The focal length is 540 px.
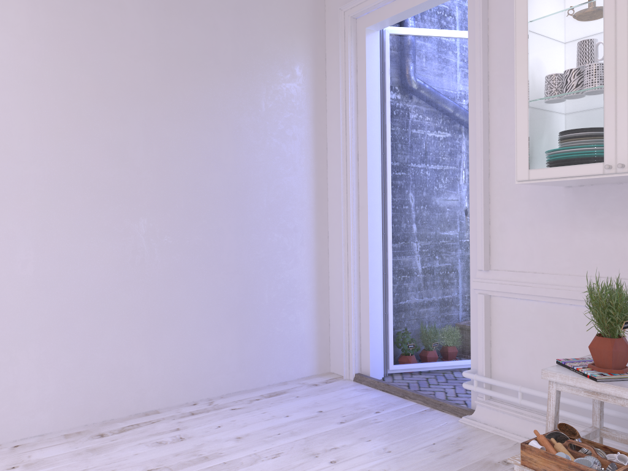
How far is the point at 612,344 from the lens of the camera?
73.1 inches

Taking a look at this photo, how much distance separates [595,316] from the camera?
1893 millimetres

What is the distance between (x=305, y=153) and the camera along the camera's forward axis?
12.5ft

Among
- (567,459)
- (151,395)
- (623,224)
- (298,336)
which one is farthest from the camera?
(298,336)

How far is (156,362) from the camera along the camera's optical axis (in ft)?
10.5

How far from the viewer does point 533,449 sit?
1.80m

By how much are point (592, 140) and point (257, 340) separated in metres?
2.36

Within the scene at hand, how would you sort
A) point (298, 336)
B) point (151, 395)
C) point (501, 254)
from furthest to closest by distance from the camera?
point (298, 336)
point (151, 395)
point (501, 254)

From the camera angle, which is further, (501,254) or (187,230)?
(187,230)

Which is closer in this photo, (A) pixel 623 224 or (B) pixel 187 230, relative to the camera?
(A) pixel 623 224

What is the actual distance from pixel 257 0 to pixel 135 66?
99 cm

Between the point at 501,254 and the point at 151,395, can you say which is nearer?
the point at 501,254

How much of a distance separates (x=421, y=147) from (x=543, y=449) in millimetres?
2418

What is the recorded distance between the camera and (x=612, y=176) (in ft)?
6.45

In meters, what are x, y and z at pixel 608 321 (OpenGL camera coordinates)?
(1.00, -0.29, -1.85)

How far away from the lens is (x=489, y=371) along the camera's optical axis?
2.85 m

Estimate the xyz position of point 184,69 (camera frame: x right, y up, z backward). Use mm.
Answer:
(-783, 1001, -3283)

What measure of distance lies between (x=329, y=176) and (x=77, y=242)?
1763 millimetres

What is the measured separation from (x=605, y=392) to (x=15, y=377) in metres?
2.67

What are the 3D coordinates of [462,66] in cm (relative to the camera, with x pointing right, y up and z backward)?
(106, 121, -389)

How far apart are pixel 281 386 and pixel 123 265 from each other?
52.1 inches

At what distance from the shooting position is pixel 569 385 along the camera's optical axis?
193cm

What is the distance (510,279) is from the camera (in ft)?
8.99
